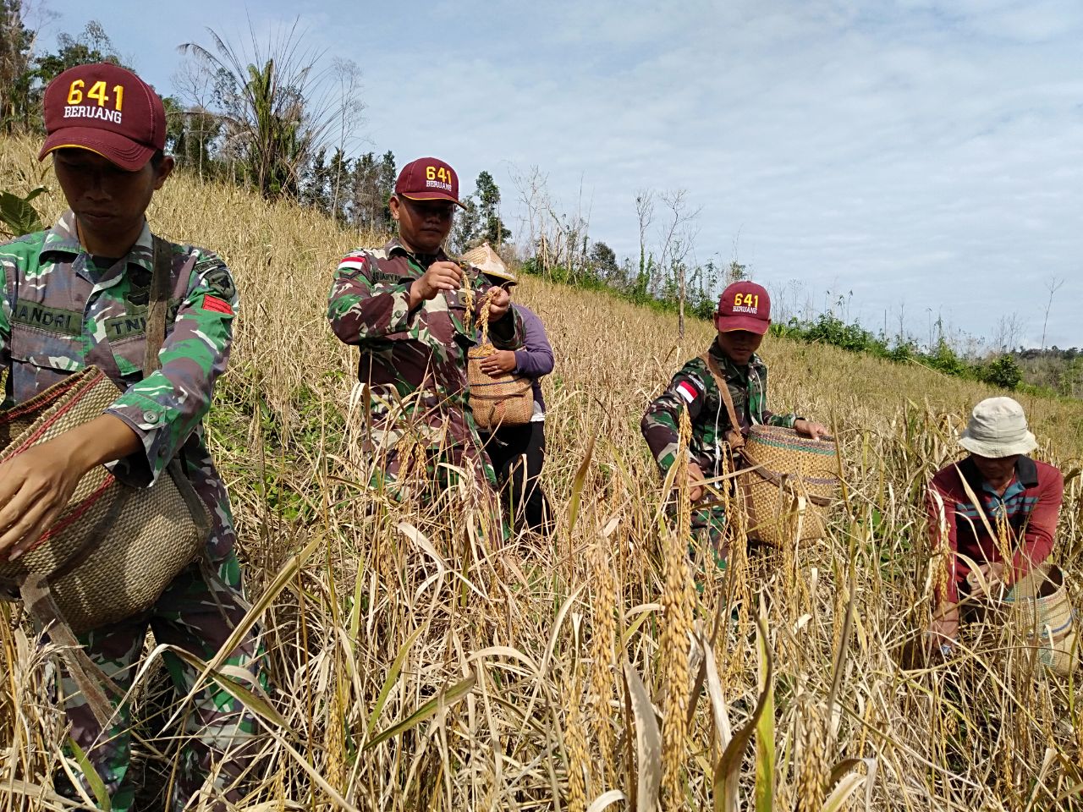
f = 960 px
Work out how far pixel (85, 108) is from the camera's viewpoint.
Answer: Around 181.9 cm
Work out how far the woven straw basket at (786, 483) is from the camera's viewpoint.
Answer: Around 263.1 cm
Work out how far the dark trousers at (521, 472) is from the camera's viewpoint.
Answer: Around 360.0 cm
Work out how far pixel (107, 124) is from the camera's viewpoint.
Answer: Around 182.8 cm
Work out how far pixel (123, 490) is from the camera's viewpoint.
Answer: Around 178.9 cm
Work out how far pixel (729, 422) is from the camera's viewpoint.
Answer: Around 323.5 cm
